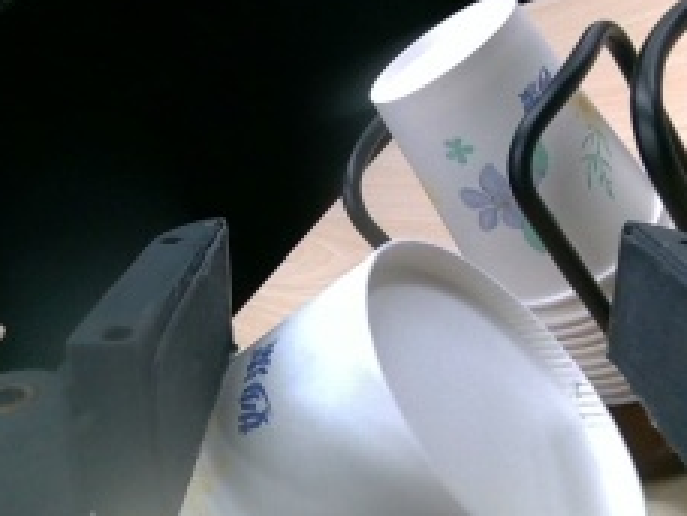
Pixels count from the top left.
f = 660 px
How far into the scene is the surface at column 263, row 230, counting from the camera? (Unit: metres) 1.304
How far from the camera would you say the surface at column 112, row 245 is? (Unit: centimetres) 116.5
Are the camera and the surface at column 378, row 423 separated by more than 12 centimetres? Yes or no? no
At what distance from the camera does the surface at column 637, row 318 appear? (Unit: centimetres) 9.3
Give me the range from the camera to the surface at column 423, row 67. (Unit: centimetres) 19.1
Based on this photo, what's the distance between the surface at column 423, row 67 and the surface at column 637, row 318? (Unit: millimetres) 120
